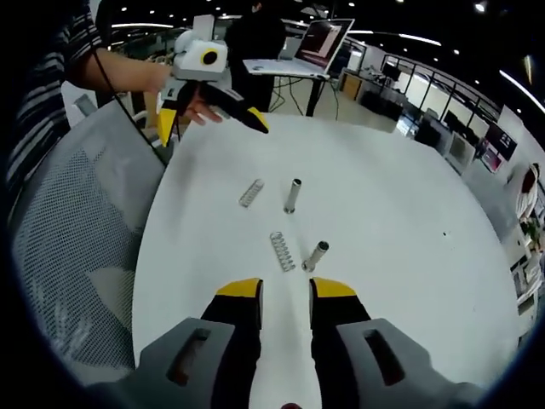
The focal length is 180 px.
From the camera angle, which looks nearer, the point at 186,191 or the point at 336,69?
the point at 186,191

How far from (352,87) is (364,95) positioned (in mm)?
365

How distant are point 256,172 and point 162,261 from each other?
21.4 centimetres

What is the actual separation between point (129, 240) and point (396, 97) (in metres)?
5.578

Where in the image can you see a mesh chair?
(77,221)

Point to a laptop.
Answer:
[319, 43]

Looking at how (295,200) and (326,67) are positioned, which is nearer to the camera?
(295,200)

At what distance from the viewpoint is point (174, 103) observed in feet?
0.584

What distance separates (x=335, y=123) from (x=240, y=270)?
552 millimetres

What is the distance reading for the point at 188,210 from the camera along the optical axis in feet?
0.794

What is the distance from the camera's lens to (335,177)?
346 millimetres

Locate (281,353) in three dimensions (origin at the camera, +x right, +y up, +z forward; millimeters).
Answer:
(1, -157, 137)

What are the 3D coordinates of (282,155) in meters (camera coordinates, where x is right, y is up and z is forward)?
(0.005, 0.095, 0.369)

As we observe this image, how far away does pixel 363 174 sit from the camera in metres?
0.375

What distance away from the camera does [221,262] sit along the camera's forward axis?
200 mm

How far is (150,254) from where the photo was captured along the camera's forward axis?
0.184m

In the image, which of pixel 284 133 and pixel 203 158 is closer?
pixel 203 158

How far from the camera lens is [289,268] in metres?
0.207

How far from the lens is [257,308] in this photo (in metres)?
0.078
